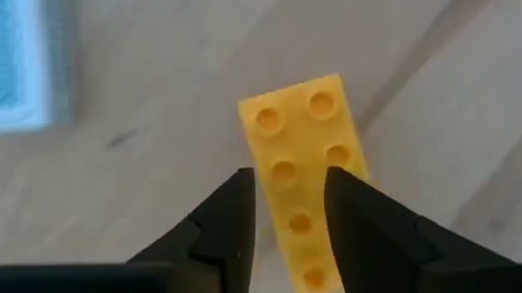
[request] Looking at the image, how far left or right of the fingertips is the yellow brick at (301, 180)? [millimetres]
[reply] The TCP must translate sideways to align with the yellow brick at (301, 180), by 5 millimeters right.
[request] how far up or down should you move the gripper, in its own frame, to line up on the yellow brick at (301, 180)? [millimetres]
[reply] In the gripper frame, the vertical correction needed to align with the yellow brick at (301, 180) is 3 millimeters down.
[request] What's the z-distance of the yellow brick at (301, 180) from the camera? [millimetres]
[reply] In camera coordinates, the yellow brick at (301, 180) has a depth of 115 millimeters.
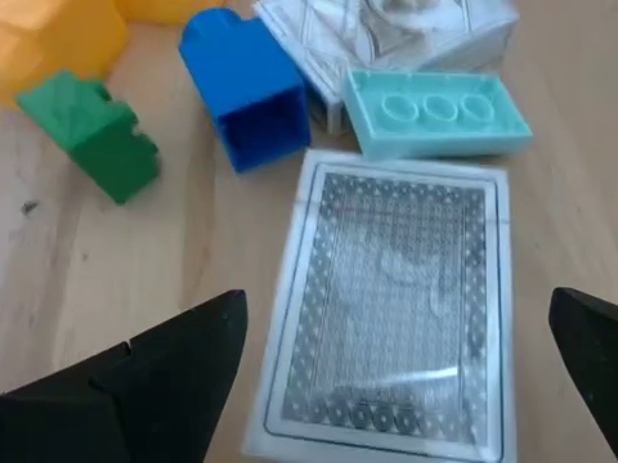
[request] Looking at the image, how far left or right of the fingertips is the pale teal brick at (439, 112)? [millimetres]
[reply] The TCP must translate sideways to align with the pale teal brick at (439, 112), by 19 millimeters right.
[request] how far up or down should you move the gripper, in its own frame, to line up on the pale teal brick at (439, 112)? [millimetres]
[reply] In the gripper frame, the vertical correction needed to align with the pale teal brick at (439, 112) is 44 millimeters up.
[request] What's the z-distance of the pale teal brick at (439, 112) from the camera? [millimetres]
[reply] In camera coordinates, the pale teal brick at (439, 112) has a depth of 150 millimeters.
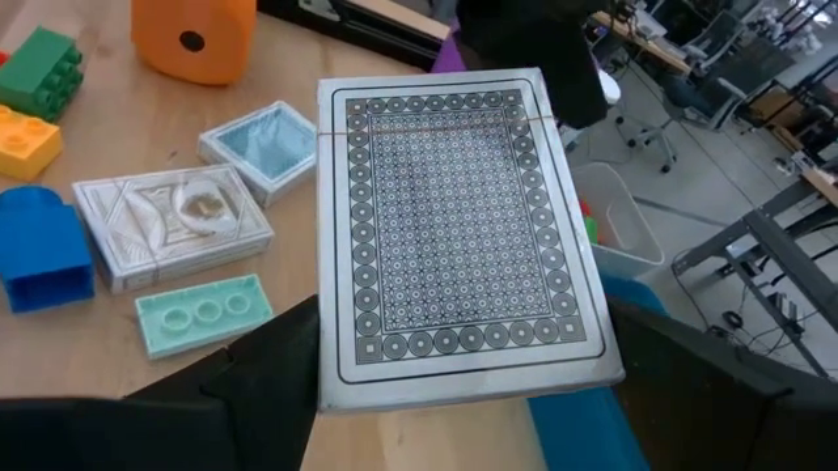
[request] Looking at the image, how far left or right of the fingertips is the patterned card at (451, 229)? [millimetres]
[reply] The TCP must translate sideways to align with the patterned card at (451, 229), by 3 millimeters left.
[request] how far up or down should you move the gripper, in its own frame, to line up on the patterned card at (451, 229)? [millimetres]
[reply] In the gripper frame, the vertical correction needed to align with the patterned card at (451, 229) is 21 millimeters up.
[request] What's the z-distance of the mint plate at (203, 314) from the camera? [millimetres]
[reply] In camera coordinates, the mint plate at (203, 314) has a depth of 227 millimeters.
